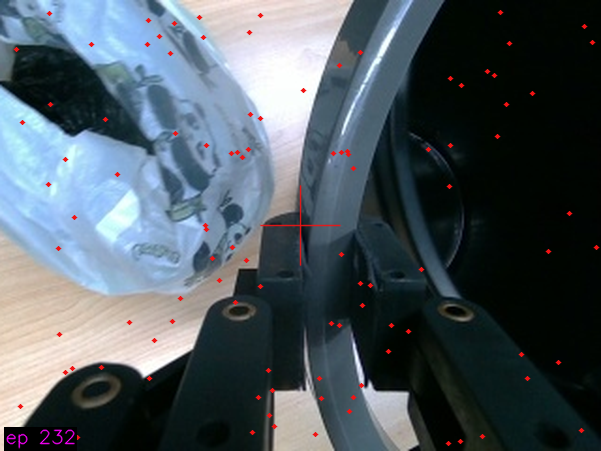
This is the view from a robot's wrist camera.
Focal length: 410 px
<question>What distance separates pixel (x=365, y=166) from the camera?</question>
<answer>90 mm.</answer>
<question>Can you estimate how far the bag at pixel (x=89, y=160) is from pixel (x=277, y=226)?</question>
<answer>164 mm.</answer>
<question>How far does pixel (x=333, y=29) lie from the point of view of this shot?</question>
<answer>453 mm.</answer>
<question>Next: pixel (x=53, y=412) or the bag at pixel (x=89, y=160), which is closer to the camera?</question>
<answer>Pixel (x=53, y=412).</answer>
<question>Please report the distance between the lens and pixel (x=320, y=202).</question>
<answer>91 mm.</answer>
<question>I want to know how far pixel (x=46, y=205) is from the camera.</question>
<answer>245 mm.</answer>
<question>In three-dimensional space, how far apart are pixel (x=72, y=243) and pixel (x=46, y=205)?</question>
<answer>32 mm.</answer>
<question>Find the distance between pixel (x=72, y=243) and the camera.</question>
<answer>265 mm.</answer>
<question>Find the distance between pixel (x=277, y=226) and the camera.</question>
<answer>103 mm.</answer>
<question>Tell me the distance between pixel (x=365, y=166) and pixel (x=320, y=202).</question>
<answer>13 mm.</answer>
